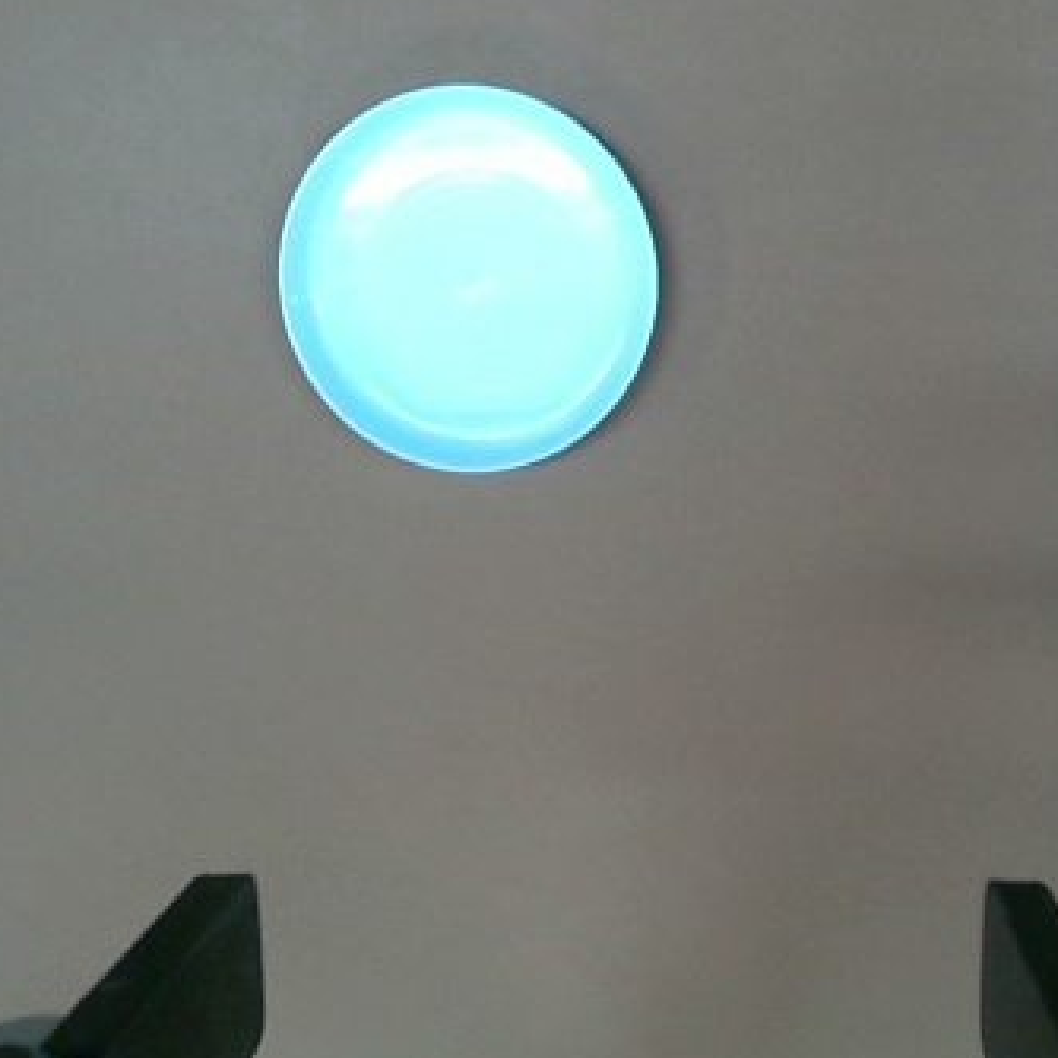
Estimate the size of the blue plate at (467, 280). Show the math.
Physical size ≈ 18.5 cm
Edge pixels: (470, 87), (470, 473)
Size in the image = 473 − 87 = 386 px
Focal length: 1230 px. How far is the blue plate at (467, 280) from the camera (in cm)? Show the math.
Distance from the camera = focal length × physical size / size in the image = 1230 × 18.5 / 386 = 59.0 cm
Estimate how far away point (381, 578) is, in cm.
64.2
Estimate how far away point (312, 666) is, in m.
0.654
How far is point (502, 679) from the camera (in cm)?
65.0
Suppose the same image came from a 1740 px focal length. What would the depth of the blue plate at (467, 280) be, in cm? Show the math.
Distance from the camera = focal length × physical size / size in the image = 1740 × 18.5 / 386 = 83.4 cm
